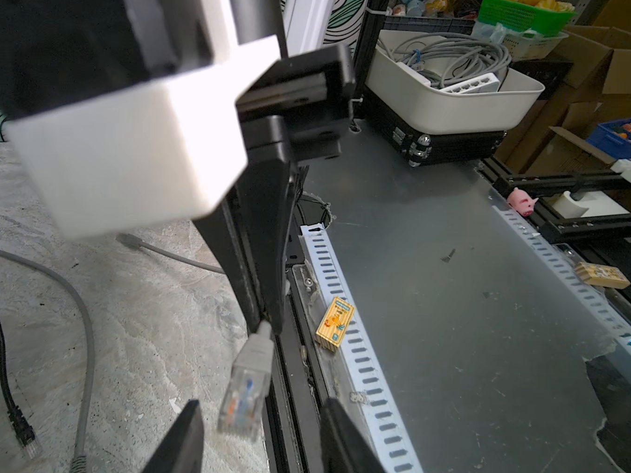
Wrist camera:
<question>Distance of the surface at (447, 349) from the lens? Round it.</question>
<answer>About 0.42 metres from the camera.</answer>
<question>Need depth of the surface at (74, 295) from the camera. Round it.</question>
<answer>It's 0.34 metres away.</answer>
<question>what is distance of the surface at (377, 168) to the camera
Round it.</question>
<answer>Depth: 0.65 metres.</answer>
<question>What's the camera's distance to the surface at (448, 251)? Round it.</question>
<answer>Close to 0.54 metres.</answer>
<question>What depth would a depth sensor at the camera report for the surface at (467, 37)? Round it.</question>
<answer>The camera is 0.77 metres from the surface at (467, 37).</answer>
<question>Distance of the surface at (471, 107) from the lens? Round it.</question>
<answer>The surface at (471, 107) sits about 0.60 metres away.</answer>
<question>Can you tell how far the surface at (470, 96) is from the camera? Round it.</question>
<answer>0.58 metres.</answer>
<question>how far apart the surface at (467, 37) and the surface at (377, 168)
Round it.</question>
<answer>Estimated: 0.38 metres.</answer>
